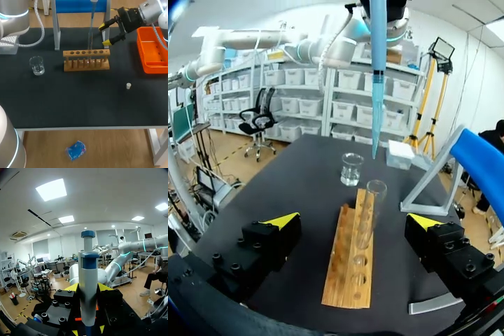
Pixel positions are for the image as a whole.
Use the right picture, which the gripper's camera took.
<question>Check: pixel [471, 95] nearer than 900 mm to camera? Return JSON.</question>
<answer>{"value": false}</answer>
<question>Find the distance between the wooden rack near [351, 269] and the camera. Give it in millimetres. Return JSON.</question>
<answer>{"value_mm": 171}</answer>
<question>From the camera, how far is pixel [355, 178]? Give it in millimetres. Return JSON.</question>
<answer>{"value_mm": 450}</answer>
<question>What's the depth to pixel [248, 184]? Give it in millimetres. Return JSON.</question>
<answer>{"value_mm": 418}</answer>
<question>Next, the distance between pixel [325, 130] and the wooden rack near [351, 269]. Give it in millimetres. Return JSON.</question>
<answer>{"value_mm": 1973}</answer>
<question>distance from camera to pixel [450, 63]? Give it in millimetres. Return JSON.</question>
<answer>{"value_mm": 1018}</answer>
